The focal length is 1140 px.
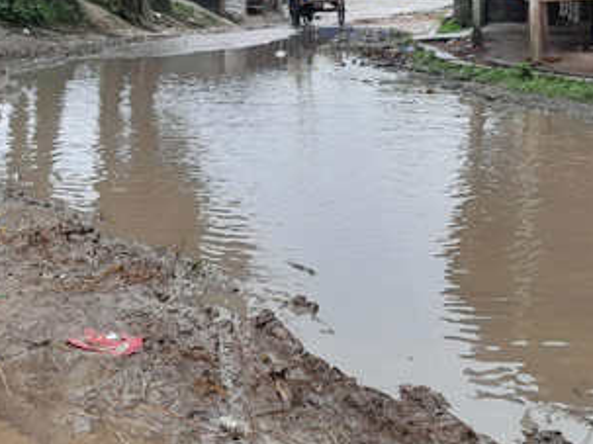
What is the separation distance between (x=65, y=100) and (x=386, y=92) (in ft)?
11.7

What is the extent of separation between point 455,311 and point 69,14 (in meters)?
20.4

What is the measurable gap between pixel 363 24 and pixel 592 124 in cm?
2563

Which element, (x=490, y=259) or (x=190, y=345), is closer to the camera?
(x=190, y=345)

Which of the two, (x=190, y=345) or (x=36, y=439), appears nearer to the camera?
(x=36, y=439)

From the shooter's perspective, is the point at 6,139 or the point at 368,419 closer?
the point at 368,419

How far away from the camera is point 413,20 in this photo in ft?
120

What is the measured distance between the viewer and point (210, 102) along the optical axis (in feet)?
38.2

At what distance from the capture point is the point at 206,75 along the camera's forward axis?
1506cm

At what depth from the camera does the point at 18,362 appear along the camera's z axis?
3578 millimetres

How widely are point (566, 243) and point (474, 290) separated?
3.29 ft

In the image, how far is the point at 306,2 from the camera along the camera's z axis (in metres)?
31.4

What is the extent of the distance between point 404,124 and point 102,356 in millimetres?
6721

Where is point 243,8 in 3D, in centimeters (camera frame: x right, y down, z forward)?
(-174, -709, 3783)

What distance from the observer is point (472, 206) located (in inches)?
258

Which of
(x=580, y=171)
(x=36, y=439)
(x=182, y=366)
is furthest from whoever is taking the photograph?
(x=580, y=171)

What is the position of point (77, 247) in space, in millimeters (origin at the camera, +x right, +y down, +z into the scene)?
(-965, 111, 5105)

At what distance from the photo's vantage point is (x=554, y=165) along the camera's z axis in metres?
7.84

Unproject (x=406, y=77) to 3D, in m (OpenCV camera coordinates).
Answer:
(1.43, -1.88, 14.70)

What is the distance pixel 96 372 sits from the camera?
11.5 feet

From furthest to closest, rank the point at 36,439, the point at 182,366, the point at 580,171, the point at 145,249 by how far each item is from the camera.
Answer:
the point at 580,171, the point at 145,249, the point at 182,366, the point at 36,439

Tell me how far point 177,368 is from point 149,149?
507 cm

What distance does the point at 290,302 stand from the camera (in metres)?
4.64
